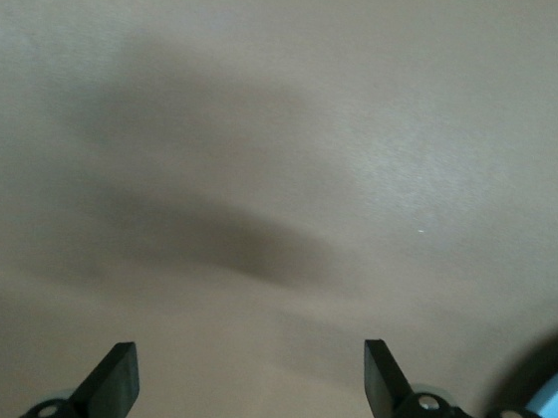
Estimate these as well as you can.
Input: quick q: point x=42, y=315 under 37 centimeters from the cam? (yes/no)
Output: Yes.
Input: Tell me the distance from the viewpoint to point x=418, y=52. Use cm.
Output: 20.3 centimeters.
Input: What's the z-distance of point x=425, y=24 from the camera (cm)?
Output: 20.0 centimeters.
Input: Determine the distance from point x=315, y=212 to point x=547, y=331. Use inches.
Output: 6.4 inches.
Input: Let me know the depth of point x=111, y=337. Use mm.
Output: 235 millimeters.
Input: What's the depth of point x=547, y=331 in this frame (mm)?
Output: 235 millimeters.
